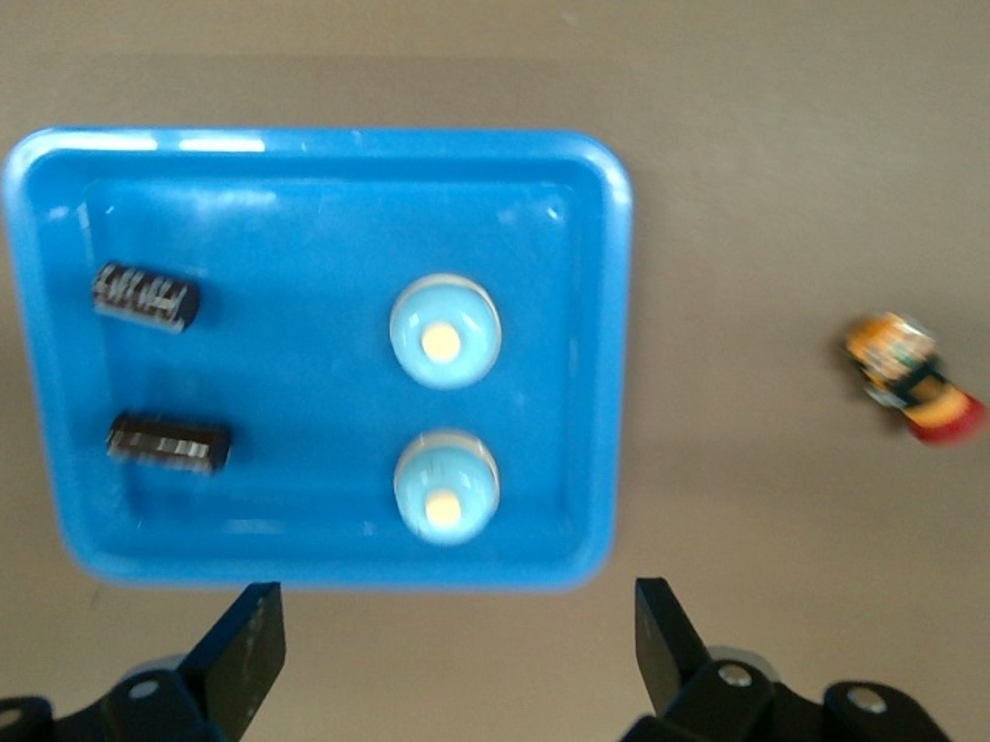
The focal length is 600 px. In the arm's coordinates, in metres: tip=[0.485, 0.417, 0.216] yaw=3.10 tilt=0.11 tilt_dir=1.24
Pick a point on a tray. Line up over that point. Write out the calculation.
Tray: pixel (610, 356)
Spot straight below the gripper: (488, 393)
Gap right in the image ~ 0.070 m
Gap up in the image ~ 0.030 m
Image right, in the arm's axes = (cos(yaw), sin(yaw)) = (cos(3.10), sin(3.10)) = (-0.999, 0.042)
Image up, in the arm's axes = (-sin(yaw), cos(yaw)) = (-0.042, -0.999)
Move = gap right * image right + gap up * image up = 0.070 * (-0.999, 0.042) + 0.030 * (-0.042, -0.999) = (-0.071, -0.027) m
Goal = tip + move = (0.485, 0.417) + (-0.071, -0.027) = (0.414, 0.390) m
Distance to move = sqrt((-0.071)**2 + (-0.027)**2) = 0.076 m
Lined up to begin with (within 0.02 m)? 0.076 >= 0.02, so no
